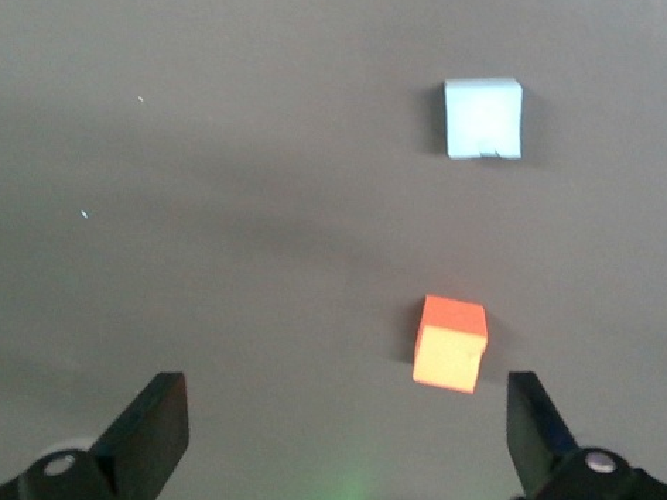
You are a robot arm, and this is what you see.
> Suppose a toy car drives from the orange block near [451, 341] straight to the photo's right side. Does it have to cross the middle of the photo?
no
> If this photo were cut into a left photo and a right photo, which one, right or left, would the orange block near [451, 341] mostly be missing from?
left
